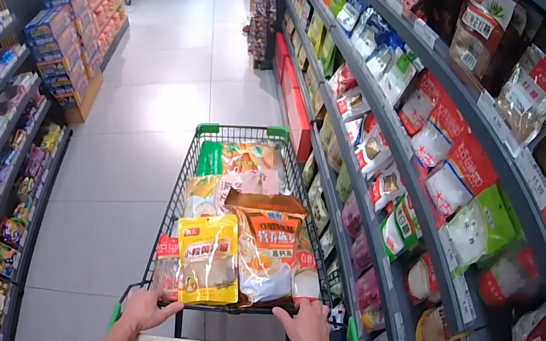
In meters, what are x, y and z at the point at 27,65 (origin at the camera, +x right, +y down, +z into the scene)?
(-1.559, -0.712, 1.581)

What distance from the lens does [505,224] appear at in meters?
0.50

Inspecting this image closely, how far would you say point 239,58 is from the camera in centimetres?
290.8

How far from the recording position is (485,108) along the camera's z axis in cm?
50.3

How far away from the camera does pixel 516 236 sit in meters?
0.48

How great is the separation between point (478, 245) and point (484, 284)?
0.09 m

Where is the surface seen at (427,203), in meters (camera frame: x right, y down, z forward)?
(0.369, 0.073, 0.707)

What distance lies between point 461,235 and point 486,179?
0.416 feet

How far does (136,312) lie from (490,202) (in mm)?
743

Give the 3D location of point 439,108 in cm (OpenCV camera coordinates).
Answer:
(43.9, -16.2, 75.8)

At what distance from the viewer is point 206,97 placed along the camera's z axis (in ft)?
8.44

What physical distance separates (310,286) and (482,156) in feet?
1.69

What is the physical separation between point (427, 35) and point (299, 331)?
27.52 inches

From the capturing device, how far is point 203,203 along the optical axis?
97.7cm

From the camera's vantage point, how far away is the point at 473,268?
0.61 metres

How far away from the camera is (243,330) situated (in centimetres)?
138.2

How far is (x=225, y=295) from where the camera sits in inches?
27.85

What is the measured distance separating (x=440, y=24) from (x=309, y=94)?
1074 millimetres
